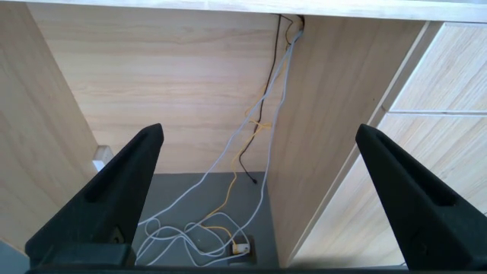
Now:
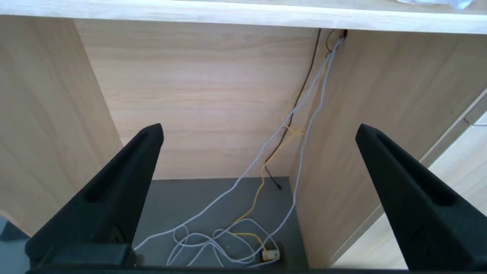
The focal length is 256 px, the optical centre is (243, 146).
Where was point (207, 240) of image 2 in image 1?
[178, 233]
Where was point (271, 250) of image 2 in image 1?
[241, 243]
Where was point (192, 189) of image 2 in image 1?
[168, 183]
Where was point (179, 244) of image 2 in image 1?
[150, 237]
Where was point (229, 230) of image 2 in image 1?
[201, 223]
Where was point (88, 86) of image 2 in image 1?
[51, 78]
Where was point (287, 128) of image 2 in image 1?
[255, 122]
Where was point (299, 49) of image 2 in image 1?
[261, 42]
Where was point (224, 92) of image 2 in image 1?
[190, 85]
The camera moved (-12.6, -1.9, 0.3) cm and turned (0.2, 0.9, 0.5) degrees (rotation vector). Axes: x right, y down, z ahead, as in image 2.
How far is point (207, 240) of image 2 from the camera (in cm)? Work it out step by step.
Same point in image 1: (178, 233)
Lens distortion: small
Corrected for the turn = (178, 233) rotated by (-0.2, -0.9, -0.5) degrees = (174, 235)
Parallax in x = 174 − 207 = -33 px
Pixels from centre = 174 − 243 = -69 px
Depth = (focal length × move right − pixels from centre × move ahead) ÷ parallax = (256 × (-12.6) − (-69) × 0.3) ÷ (-33) = (-3225.6 − (-20.7)) ÷ (-33) = -3204.9 ÷ (-33) = 97.1 cm
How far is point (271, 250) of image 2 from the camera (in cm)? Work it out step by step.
Same point in image 1: (241, 243)
Lens distortion: small
Corrected for the turn = (241, 243) rotated by (-0.2, -0.9, -0.5) degrees = (238, 244)
Parallax in x = 238 − 271 = -33 px
Pixels from centre = 238 − 243 = -5 px
Depth = (focal length × move right − pixels from centre × move ahead) ÷ parallax = (256 × (-12.6) − (-5) × 0.3) ÷ (-33) = (-3225.6 − (-1.5)) ÷ (-33) = -3224.1 ÷ (-33) = 97.7 cm
